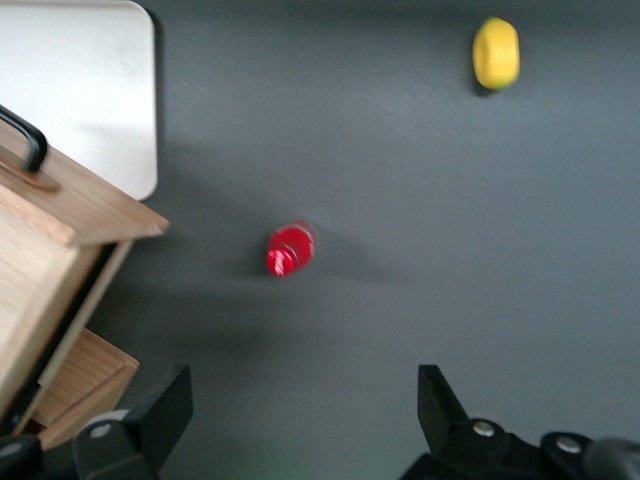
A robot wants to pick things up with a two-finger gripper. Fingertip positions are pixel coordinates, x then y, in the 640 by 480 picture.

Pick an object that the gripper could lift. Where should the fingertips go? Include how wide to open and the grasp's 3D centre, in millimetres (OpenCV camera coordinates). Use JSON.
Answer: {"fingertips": [[267, 237], [309, 269]], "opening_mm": 56, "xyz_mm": [-38, 14, 408]}

